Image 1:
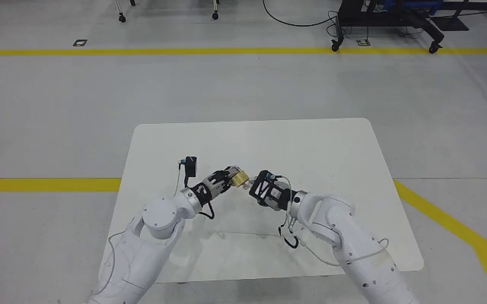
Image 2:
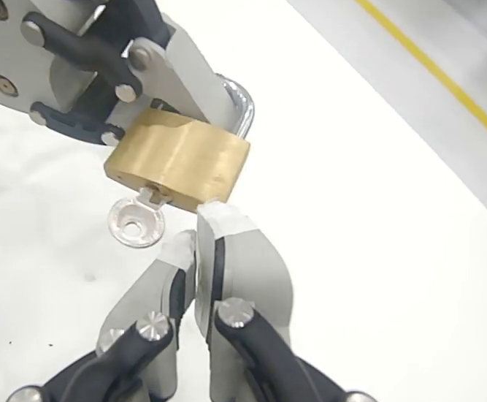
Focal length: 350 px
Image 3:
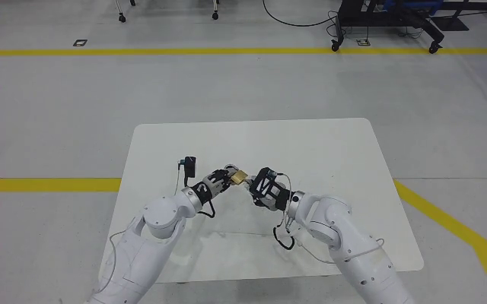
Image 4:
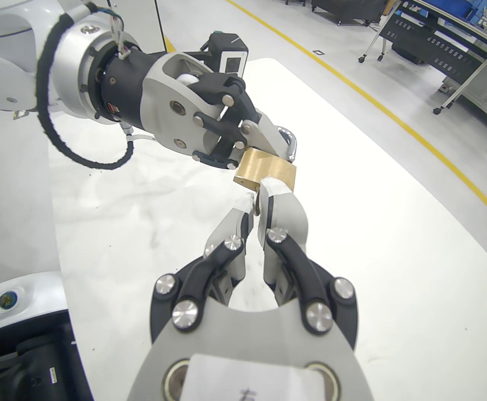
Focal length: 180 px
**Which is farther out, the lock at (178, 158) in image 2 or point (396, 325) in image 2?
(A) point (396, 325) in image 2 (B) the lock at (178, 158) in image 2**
A

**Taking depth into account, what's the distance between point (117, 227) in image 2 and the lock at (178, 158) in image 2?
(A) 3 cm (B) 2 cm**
A

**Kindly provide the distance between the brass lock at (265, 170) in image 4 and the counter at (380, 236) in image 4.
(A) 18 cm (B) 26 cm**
B

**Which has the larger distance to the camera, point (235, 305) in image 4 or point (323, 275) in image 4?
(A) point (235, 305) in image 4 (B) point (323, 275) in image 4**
A

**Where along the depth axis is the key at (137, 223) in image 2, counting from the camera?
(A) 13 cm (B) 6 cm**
A

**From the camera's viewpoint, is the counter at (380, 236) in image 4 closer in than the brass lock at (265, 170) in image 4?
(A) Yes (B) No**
B

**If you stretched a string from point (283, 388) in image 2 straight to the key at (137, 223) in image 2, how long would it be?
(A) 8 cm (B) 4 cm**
A

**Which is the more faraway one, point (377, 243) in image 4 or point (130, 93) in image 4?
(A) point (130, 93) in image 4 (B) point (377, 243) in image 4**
B

